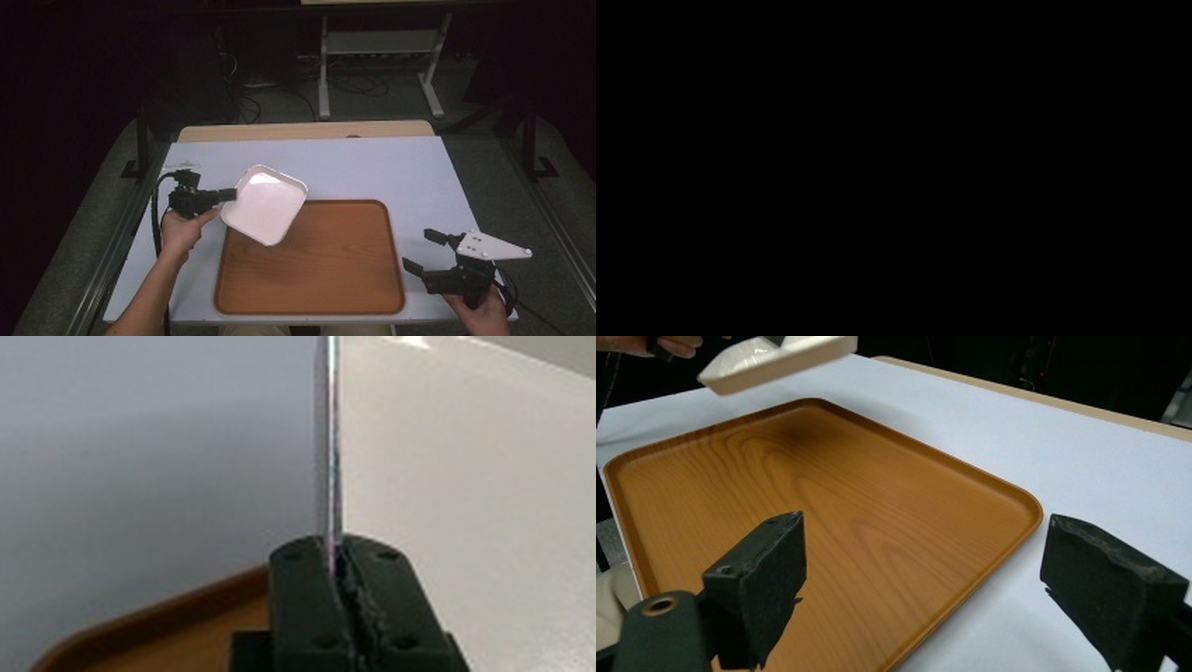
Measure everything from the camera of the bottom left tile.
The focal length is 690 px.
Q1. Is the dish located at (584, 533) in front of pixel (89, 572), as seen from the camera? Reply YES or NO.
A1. YES

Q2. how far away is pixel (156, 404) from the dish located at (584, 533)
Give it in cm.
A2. 16.5 centimeters

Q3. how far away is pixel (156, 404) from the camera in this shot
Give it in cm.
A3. 27.0 centimeters

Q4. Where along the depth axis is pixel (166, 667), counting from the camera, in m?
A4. 0.201 meters

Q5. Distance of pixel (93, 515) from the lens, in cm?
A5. 22.8 centimeters

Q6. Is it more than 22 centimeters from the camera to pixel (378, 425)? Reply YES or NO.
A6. NO

